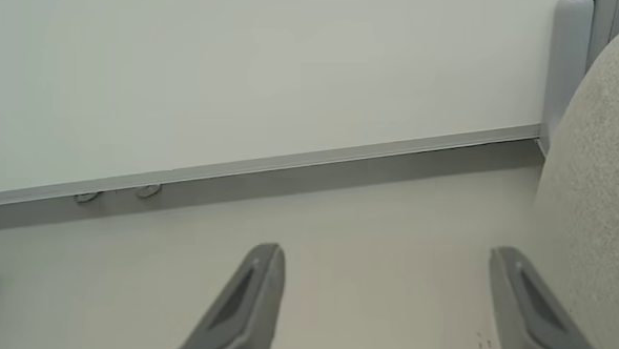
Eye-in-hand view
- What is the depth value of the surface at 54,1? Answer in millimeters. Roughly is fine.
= 568
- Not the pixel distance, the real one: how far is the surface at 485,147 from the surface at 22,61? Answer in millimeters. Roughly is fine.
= 576
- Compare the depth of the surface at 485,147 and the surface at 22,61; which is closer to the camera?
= surface at 22,61
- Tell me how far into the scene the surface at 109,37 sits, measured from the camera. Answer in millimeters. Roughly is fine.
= 588
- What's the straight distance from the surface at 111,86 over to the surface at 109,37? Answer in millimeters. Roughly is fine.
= 60
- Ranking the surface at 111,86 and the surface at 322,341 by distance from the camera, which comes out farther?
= surface at 111,86
